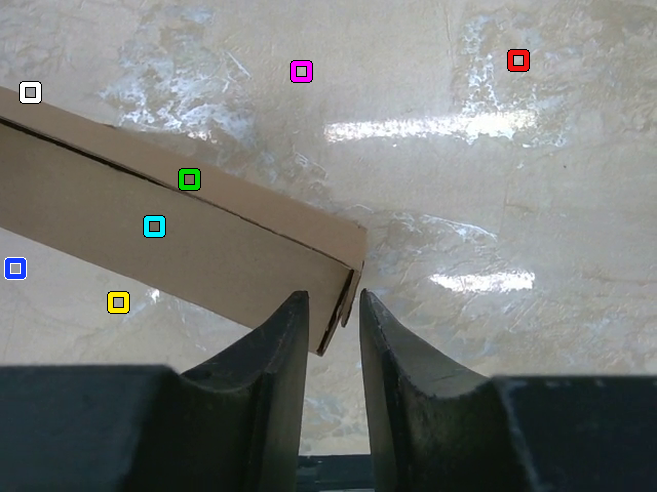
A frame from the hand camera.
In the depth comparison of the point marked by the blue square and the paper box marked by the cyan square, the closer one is the paper box marked by the cyan square.
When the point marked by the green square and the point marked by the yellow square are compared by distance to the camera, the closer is the point marked by the green square.
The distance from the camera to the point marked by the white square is 27 centimeters.
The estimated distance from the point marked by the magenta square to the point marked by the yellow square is 21 centimeters.
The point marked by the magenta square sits 25 centimeters from the camera.
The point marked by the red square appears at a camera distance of 24 centimeters.
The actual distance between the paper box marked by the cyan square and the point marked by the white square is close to 18 centimeters.
